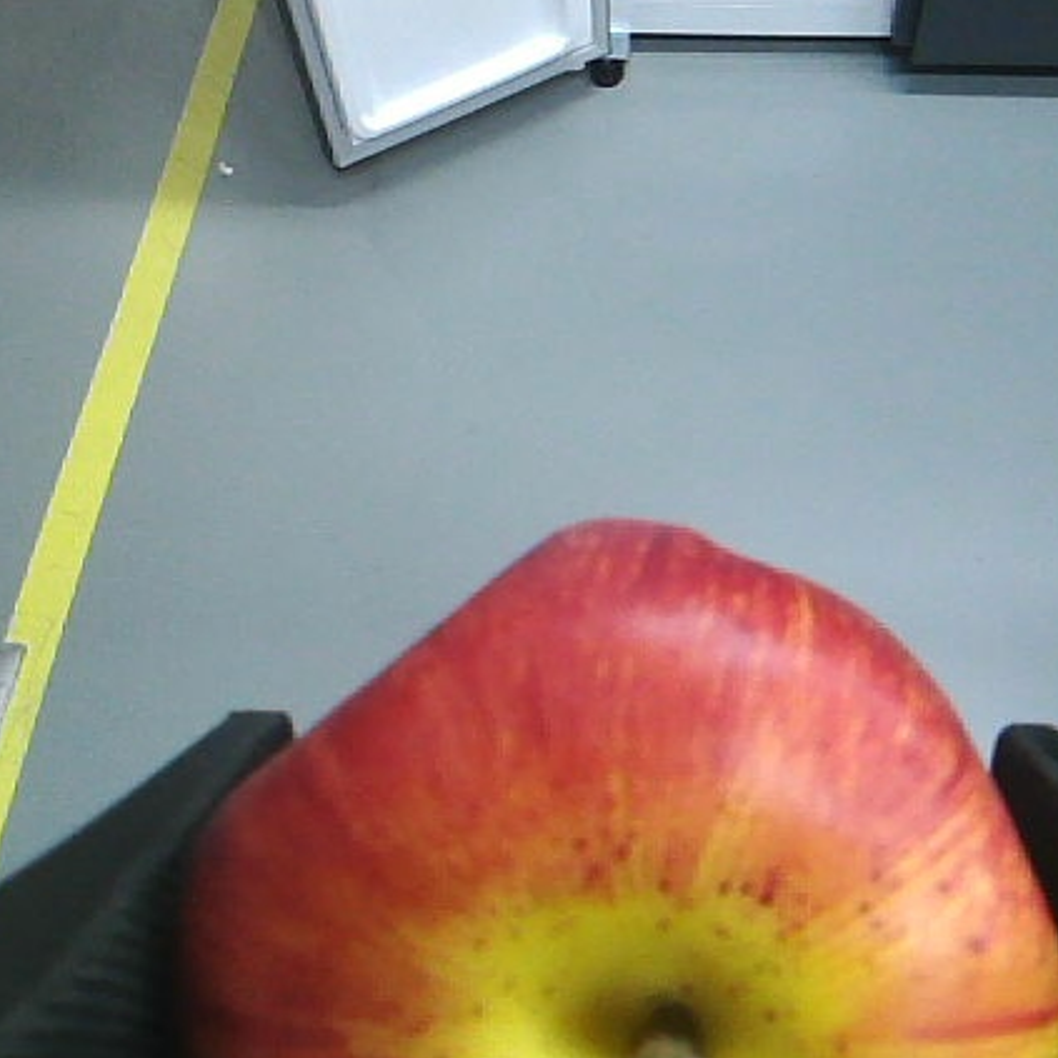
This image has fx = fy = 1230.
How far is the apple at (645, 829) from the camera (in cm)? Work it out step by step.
Physical span ≈ 6.4 cm
Edge pixels: (208, 829), (1014, 829)
Span in the image = 1014 − 208 = 806 px
Depth = focal length × physical span / span in the image = 1230 × 6.4 / 806 = 9.8 cm
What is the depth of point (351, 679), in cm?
117.5
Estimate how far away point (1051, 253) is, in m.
1.438
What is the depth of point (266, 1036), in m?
0.089
